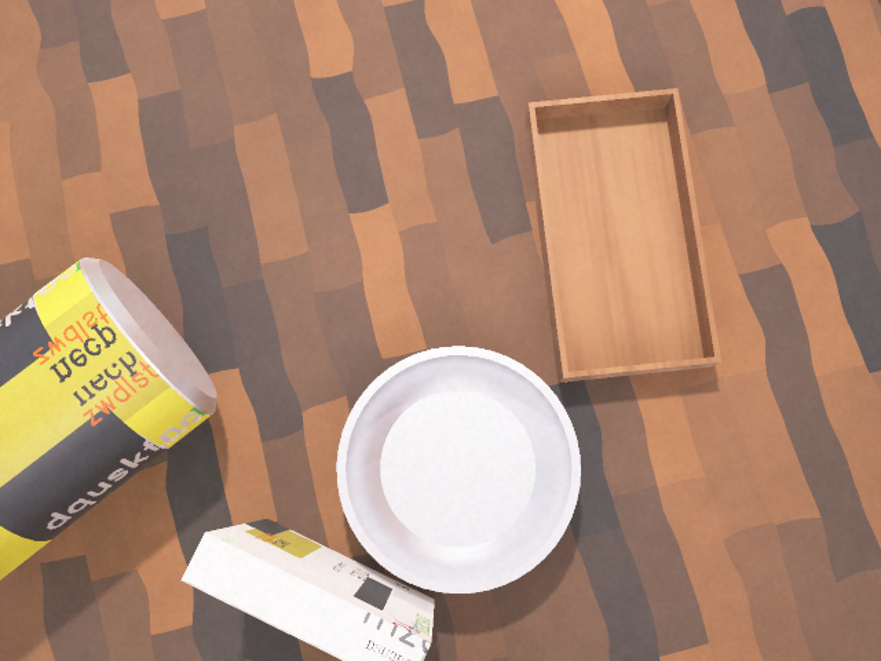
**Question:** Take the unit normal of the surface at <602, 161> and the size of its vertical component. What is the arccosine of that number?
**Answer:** ~0 degrees

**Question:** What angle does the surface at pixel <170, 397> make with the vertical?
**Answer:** ~37 degrees

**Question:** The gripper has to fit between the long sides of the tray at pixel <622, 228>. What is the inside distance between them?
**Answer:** ~5.8 centimetres

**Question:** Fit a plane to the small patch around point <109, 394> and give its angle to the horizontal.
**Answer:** ~31 degrees

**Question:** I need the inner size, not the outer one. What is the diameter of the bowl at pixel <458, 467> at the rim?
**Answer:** ~8.6 centimetres

